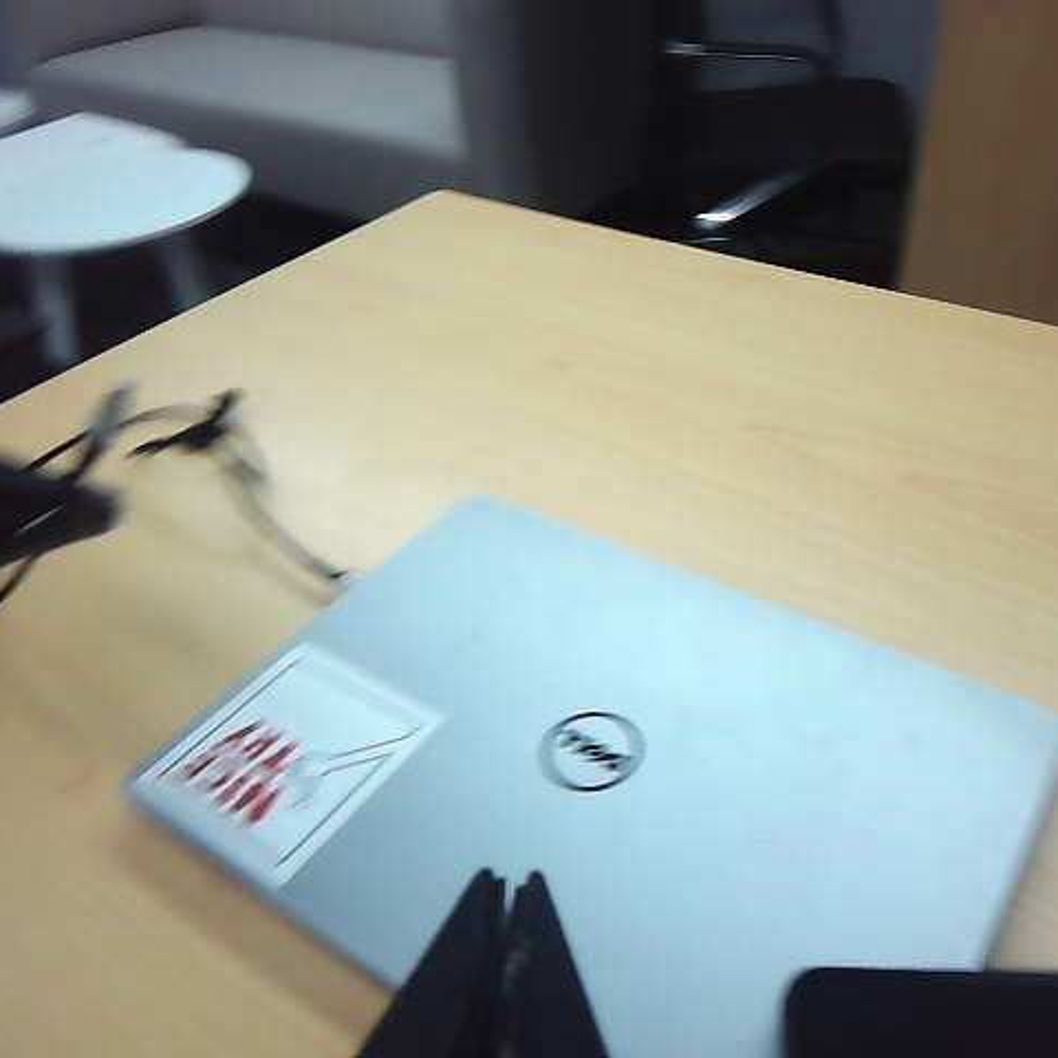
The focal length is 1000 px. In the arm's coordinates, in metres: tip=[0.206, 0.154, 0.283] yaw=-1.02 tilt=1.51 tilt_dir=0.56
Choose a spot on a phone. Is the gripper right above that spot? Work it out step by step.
Phone: pixel (1034, 1015)
Spot straight below the gripper: below the image
Gap right in the image ≈ 0.134 m
Gap up in the image ≈ 0.116 m
Image right, in the arm's axes = (cos(yaw), sin(yaw)) = (cos(-1.02), sin(-1.02)) = (0.523, -0.852)
Image up, in the arm's axes = (-sin(yaw), cos(yaw)) = (0.852, 0.523)
Move = gap right × image right + gap up × image up = 0.134 × (0.523, -0.852) + 0.116 × (0.852, 0.523) = (0.169, -0.053) m
New position = tip + move = (0.206, 0.154) + (0.169, -0.053) = (0.375, 0.101) m
Distance to move = √(0.169² + (-0.053)²) = 0.177 m
Lined up (within 0.02 m)? 0.177 ≥ 0.02, so no
